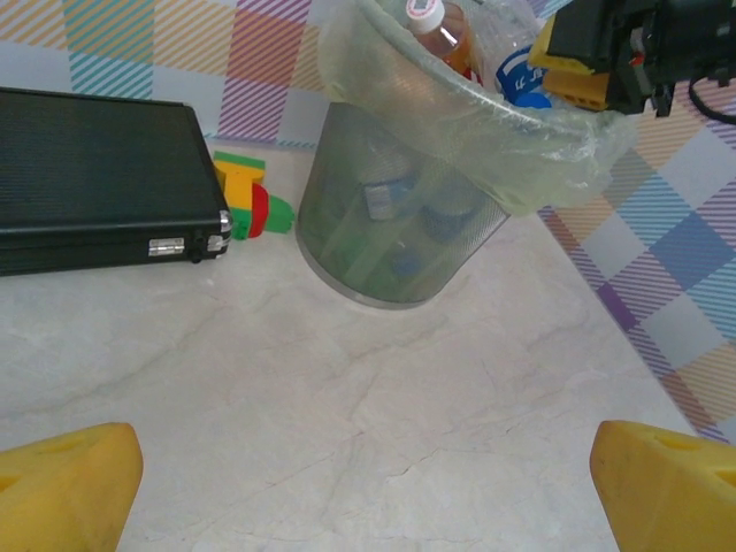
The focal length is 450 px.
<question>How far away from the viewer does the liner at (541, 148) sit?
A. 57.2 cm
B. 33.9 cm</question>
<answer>B. 33.9 cm</answer>
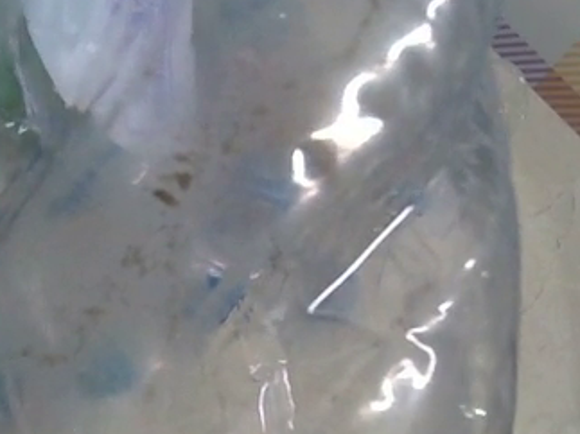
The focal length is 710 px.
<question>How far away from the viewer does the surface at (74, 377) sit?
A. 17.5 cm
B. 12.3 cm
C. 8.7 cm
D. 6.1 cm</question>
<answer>D. 6.1 cm</answer>
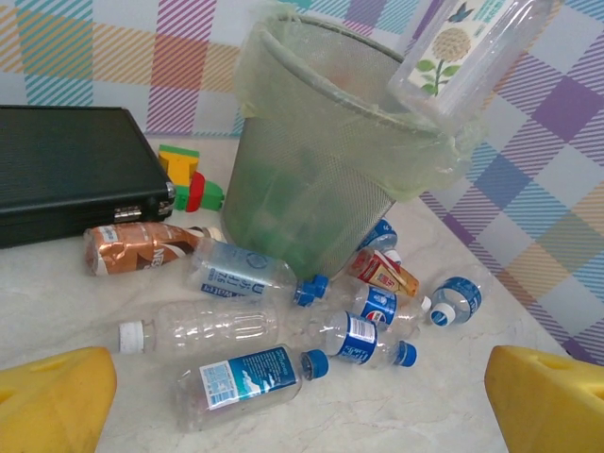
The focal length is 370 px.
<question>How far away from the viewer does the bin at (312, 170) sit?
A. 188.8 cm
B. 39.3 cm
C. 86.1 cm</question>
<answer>B. 39.3 cm</answer>
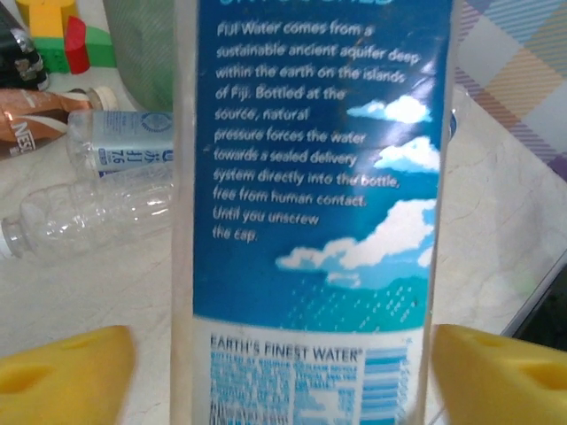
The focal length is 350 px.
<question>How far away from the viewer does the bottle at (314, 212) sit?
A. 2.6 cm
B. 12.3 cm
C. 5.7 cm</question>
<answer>C. 5.7 cm</answer>
